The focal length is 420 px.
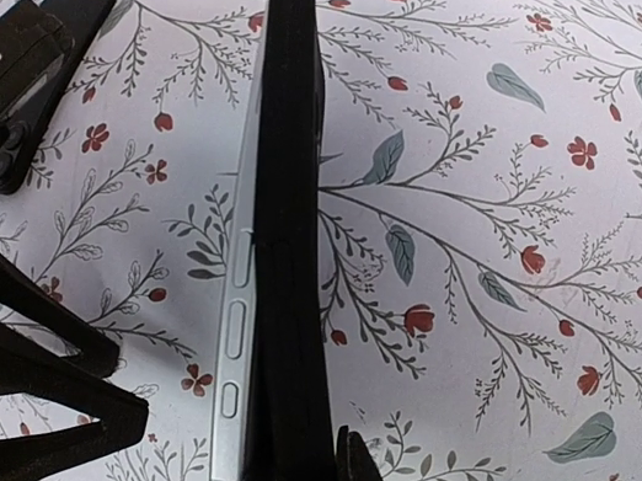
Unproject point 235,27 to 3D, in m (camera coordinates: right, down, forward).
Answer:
(-0.044, -0.111, 0.198)

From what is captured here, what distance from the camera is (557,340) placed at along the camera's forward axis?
5.71 inches

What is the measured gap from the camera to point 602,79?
175 mm

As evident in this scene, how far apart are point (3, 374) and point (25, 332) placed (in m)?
0.106

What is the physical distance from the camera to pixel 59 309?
0.447 ft

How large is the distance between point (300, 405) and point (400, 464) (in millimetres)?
88

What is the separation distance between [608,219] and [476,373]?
0.091 meters

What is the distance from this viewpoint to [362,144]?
173 millimetres

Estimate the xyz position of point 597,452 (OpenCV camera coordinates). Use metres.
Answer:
(0.113, 0.086, 0.131)

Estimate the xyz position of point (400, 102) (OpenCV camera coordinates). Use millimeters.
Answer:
(35, -61, 177)

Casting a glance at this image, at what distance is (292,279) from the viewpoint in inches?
3.12

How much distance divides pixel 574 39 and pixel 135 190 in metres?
0.239

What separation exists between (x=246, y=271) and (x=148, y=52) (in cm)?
17.8

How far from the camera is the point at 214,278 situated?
16.2cm

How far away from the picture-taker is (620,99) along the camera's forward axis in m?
0.171

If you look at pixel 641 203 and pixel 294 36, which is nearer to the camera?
pixel 294 36

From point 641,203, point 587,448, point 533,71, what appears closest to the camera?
point 587,448

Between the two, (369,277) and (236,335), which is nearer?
(236,335)

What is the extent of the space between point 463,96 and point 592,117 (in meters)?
0.068

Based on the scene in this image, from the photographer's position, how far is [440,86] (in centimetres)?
17.9

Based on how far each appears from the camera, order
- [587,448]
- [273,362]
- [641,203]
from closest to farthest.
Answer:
[273,362]
[587,448]
[641,203]

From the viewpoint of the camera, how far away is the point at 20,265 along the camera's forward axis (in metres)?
0.171

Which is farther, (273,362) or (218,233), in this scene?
(218,233)
